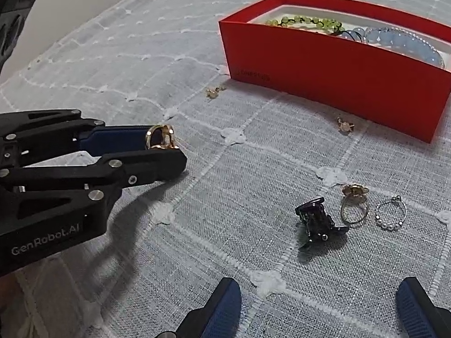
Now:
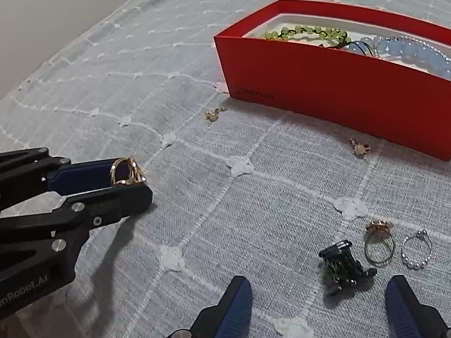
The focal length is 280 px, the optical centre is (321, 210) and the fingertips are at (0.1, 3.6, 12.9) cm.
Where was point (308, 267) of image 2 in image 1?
[286, 225]
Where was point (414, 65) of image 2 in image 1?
[400, 52]
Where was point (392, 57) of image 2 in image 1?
[382, 46]
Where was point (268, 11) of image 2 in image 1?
[272, 1]
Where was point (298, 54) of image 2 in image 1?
[295, 40]
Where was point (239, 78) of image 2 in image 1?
[240, 60]
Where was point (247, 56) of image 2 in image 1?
[249, 40]
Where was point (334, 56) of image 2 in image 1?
[328, 42]
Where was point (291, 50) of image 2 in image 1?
[289, 36]
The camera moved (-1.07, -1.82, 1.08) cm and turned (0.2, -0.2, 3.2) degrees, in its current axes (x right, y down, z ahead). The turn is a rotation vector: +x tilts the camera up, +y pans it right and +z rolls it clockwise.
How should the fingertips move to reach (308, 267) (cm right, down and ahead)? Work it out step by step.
Match in image 1: (286, 225)
Lens distortion: small
With the camera's turn undone = (286, 225) rotated by (-0.2, 0.2, -3.2) degrees = (288, 228)
Parallax in y = 228 - 267 = -39 px
Pixels from centre = 228 - 210 = 18 px
Depth = (focal length * move down - pixels from centre * move ahead) / parallax = (280 * (-1.82) - 18 * 1.08) / (-39) = (-509.6 - 19.44) / (-39) = -529.04 / (-39) = 13.6 cm
Right of the camera = (x - centre x) * depth / focal length = (308 - 321) * 13.6 / 280 = -0.6 cm
Down from the camera = (y - centre y) * depth / focal length = (267 - 210) * 13.6 / 280 = 2.8 cm
From the fingertips = (right, down, depth) - fingertips = (-0.6, 2.8, 13.6) - (0.1, 3.6, 12.9) = (-0.7, -0.8, 0.7) cm
Between the fingers? maybe
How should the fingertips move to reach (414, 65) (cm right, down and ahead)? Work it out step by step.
Match in image 1: (400, 52)
Lens distortion: noticeable, but triangulation still works here
With the camera's turn undone = (400, 52) rotated by (-0.2, 0.2, -3.2) degrees = (392, 49)
Parallax in x = 392 - 414 = -22 px
Pixels from centre = 392 - 321 = 71 px
Depth = (focal length * move right - pixels from centre * move ahead) / parallax = (280 * (-1.07) - 71 * 1.08) / (-22) = (-299.6 - 76.68) / (-22) = -376.28 / (-22) = 17.1 cm
Right of the camera: about 6.6 cm
Down from the camera: about -10.3 cm
From the fingertips = (right, down, depth) - fingertips = (6.6, -10.3, 17.1) - (0.1, 3.6, 12.9) = (6.5, -13.9, 4.2) cm
Between the fingers? no
